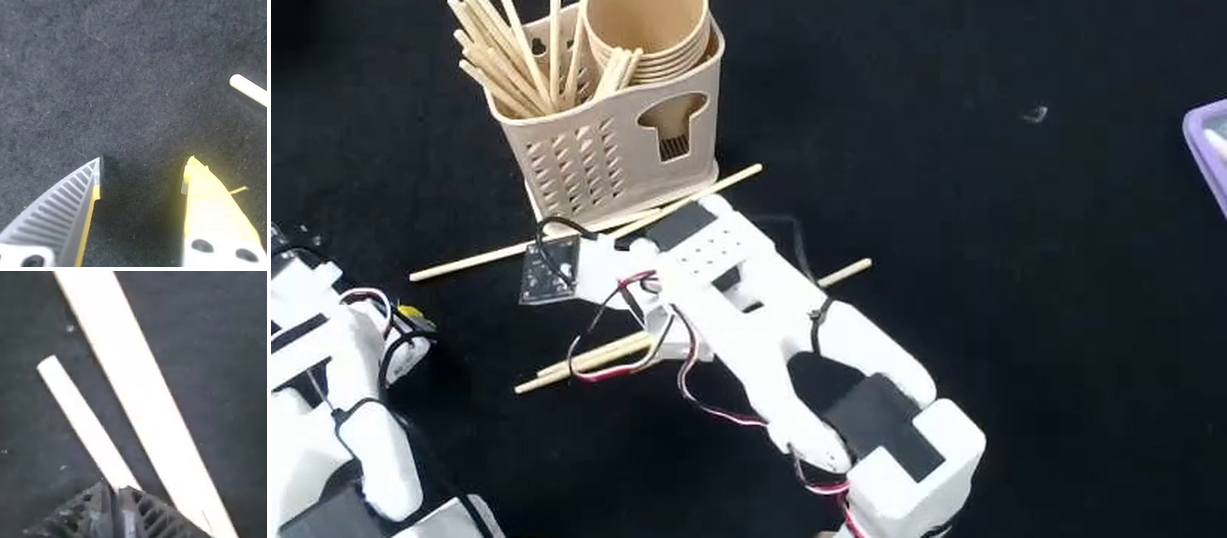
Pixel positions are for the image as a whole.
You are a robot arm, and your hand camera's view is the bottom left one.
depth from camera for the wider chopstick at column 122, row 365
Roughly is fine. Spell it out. Twelve centimetres.
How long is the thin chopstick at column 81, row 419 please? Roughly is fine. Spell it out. Four centimetres.
